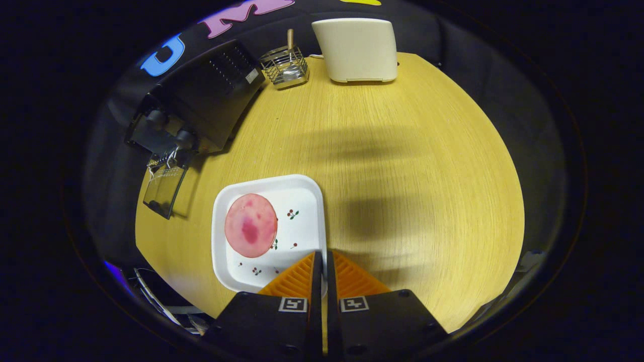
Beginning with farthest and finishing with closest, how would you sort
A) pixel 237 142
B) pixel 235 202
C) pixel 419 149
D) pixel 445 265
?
1. pixel 237 142
2. pixel 235 202
3. pixel 419 149
4. pixel 445 265

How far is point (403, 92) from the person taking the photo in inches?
8.55

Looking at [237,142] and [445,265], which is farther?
[237,142]

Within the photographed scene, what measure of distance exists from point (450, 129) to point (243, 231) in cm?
33.1

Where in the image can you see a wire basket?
(285,68)

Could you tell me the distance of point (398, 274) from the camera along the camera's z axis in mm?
133

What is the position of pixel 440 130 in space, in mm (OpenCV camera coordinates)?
(163, -92, 178)

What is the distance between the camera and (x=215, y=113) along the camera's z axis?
0.192 meters

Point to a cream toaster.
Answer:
(357, 49)

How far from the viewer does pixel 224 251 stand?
0.596 ft

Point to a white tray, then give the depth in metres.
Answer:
[302, 201], 0.186 metres

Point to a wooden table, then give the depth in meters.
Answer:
(412, 166), 0.171 meters

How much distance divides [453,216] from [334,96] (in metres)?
0.272

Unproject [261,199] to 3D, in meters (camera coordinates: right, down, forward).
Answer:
(-0.081, 0.018, 0.196)

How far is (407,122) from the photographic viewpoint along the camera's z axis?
0.194 m

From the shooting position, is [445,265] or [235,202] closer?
[445,265]

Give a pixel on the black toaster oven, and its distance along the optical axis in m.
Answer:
(201,101), 0.155 m

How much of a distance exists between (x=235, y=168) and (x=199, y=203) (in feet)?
0.342

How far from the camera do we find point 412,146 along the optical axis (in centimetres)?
18.0

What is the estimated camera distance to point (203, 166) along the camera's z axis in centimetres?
26.0

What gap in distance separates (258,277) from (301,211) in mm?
111

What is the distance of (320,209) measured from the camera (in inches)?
6.58
